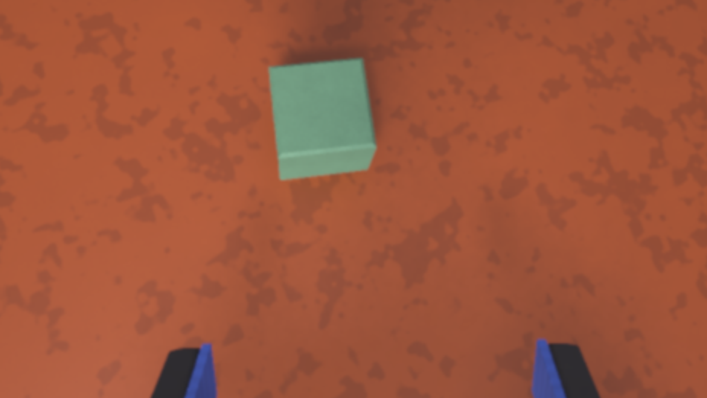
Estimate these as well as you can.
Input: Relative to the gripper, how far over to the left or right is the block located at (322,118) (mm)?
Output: Left by 12 mm
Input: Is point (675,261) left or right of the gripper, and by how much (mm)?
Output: Right by 83 mm
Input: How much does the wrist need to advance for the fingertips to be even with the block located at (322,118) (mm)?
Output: 67 mm
